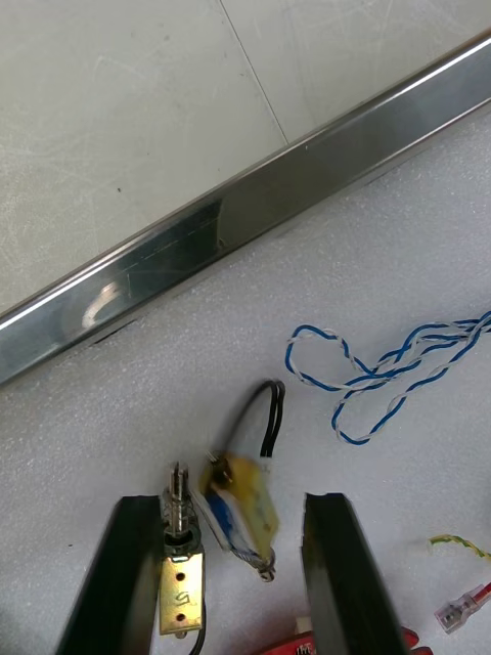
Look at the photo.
The 3D distance between the surface at (205, 412) and the surface at (438, 572) comes to one hundred twenty-two millimetres.
The distance between the lens and the surface at (250, 455) is one hundred twenty-eight millimetres.
The z-distance from the camera to the surface at (438, 572) is one hundred fifty-nine millimetres.
